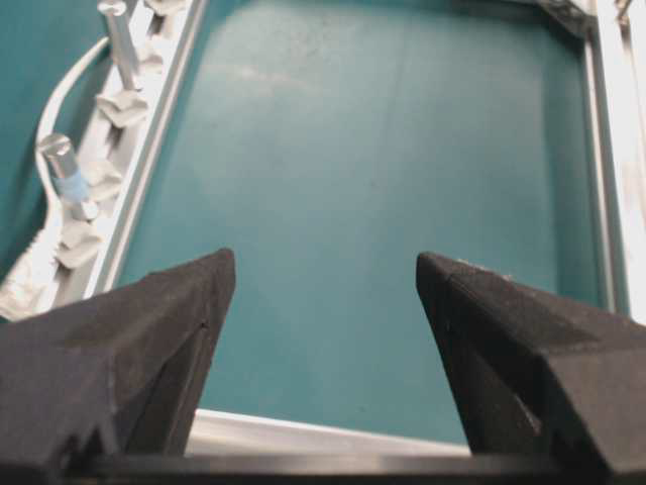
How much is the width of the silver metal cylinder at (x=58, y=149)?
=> That'd be about 1.1 cm.
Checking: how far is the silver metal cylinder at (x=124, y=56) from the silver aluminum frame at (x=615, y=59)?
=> Around 28.1 cm, point to point.
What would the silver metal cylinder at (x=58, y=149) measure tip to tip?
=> Probably 1.9 cm.
